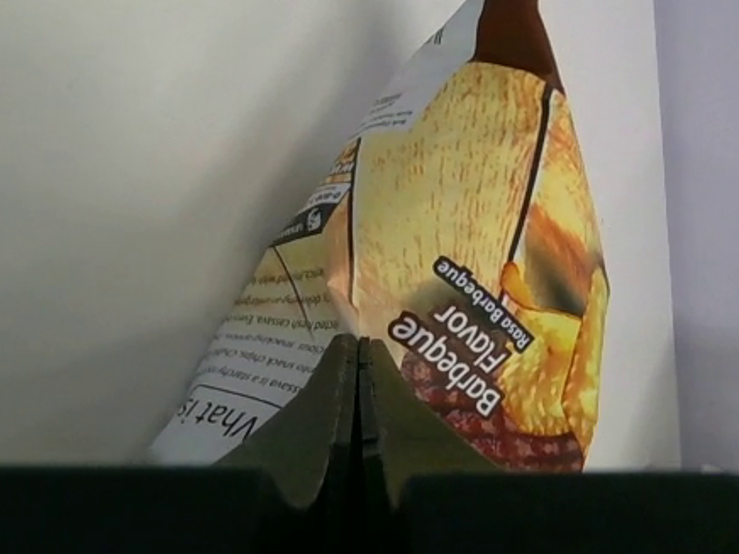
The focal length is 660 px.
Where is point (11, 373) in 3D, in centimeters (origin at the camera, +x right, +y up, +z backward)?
(-8.0, -2.2, -14.7)

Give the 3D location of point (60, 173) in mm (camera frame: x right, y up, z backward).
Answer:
(-72, 24, -153)

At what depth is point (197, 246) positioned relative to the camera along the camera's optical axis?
0.186 m

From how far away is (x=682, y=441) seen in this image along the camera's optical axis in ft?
2.505

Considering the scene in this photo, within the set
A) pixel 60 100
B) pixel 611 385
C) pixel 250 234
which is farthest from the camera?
pixel 611 385

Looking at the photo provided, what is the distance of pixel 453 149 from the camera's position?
0.560 ft

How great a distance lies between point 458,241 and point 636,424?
498 mm

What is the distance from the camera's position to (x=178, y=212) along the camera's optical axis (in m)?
0.180

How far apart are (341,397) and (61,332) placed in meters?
0.084

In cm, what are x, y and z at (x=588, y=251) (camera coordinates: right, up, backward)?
(6.2, 0.7, -18.6)

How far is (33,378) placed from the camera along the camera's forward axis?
0.496 feet

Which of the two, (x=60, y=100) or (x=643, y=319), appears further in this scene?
(x=643, y=319)

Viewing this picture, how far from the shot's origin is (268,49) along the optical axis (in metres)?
0.204

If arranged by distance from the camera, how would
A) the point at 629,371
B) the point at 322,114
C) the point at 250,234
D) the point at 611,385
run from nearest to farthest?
1. the point at 250,234
2. the point at 322,114
3. the point at 611,385
4. the point at 629,371

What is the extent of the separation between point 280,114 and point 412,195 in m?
0.066

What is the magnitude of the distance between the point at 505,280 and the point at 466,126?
0.137ft

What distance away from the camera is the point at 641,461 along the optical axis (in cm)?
60.8

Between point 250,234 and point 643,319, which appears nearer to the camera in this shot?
point 250,234

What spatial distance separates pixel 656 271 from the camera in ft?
2.032

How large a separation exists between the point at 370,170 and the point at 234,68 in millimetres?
56

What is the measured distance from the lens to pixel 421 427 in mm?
93

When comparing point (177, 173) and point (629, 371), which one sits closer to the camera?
point (177, 173)

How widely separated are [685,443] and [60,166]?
78.7cm
